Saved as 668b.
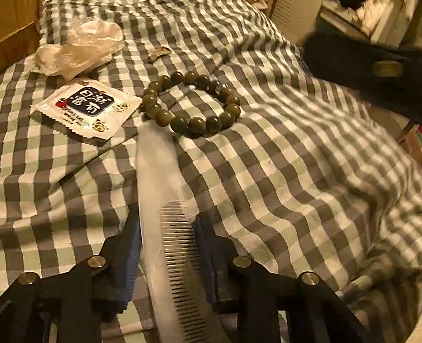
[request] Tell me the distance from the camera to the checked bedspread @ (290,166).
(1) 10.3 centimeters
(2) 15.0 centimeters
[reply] (2)
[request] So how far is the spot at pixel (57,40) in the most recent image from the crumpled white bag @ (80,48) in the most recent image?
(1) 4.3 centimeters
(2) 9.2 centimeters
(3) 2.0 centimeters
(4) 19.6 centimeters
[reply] (2)
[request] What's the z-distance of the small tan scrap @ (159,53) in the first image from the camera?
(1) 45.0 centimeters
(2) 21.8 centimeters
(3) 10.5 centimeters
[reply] (2)
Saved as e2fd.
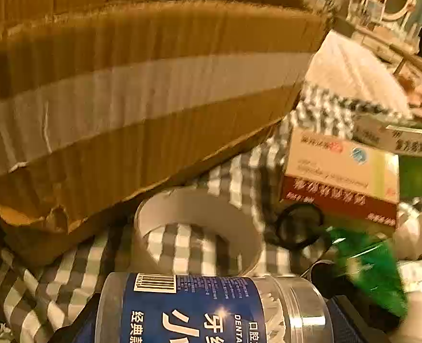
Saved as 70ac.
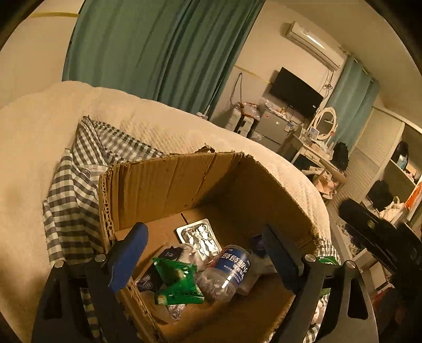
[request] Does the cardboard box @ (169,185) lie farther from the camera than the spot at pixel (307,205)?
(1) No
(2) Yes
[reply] (1)
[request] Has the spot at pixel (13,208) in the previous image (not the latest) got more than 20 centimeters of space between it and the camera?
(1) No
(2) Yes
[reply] (1)
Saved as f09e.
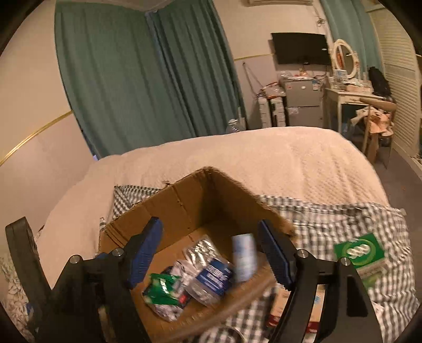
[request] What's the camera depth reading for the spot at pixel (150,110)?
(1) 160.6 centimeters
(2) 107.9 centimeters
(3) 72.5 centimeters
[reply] (1)
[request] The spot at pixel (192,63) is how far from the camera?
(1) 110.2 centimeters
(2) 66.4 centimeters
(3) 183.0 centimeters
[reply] (3)
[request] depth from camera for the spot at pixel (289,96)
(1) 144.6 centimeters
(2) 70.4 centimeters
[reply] (1)
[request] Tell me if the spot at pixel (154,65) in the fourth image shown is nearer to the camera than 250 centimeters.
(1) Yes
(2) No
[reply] (1)
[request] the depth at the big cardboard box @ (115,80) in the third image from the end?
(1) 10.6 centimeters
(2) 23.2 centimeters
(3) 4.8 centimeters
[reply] (1)
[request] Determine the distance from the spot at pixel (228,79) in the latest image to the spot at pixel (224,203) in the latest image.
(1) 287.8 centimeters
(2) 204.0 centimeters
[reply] (2)
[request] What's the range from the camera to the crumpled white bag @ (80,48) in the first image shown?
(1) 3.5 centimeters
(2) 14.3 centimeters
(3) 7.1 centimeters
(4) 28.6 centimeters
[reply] (2)
